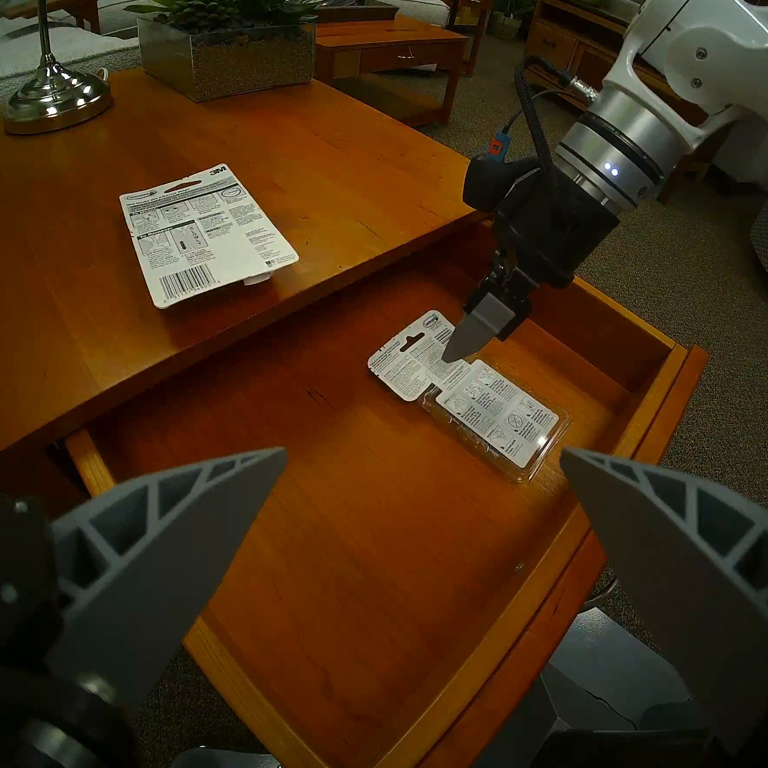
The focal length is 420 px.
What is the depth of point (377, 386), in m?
0.396
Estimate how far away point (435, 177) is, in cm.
48.5
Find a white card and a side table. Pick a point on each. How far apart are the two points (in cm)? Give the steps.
White card: pixel (207, 235), depth ≈ 30.2 cm
Side table: pixel (49, 292), depth ≈ 26.6 cm
Offset across the image ≈ 11.8 cm
Depth offset = 30.2 - 26.6 = 3.6 cm
Straight-line distance = √(offset across the image² + depth offset²) = √(11.8² + 3.6²) = 12.3 cm
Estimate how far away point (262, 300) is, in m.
0.302
